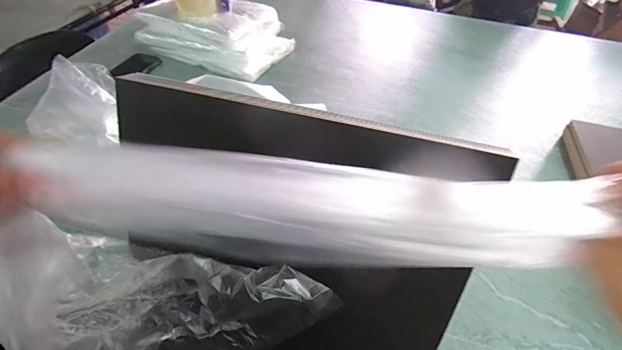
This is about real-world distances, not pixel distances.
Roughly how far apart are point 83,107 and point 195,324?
0.478 meters

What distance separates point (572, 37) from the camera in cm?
123.0

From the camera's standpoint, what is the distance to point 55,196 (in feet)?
0.795

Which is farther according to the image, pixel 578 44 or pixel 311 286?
pixel 578 44

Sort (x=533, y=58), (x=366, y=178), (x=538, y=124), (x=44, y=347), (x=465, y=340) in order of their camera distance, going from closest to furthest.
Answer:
(x=366, y=178)
(x=44, y=347)
(x=465, y=340)
(x=538, y=124)
(x=533, y=58)

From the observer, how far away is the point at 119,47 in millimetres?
1116

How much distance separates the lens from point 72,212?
0.247 m

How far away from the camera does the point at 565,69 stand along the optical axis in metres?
1.118

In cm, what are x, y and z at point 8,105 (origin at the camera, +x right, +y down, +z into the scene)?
(-79.7, -18.2, 92.0)

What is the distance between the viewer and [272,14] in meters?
1.016

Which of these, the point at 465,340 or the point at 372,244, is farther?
the point at 465,340

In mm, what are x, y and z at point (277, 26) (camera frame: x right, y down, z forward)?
(-99, -433, 1023)

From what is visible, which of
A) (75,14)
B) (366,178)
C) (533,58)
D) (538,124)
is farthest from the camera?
(75,14)

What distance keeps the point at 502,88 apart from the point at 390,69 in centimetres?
33.4

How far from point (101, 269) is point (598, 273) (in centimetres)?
44.6

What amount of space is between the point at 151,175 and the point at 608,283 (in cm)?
27.6

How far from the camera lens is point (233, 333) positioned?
1.474 feet

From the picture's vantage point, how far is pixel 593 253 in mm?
197

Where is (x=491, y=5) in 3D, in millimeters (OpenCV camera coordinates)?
(861, -806, 1665)

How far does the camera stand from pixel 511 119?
34.98 inches

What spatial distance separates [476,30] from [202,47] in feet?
3.209

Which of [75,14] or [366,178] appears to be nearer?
[366,178]

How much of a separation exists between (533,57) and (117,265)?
1334 mm
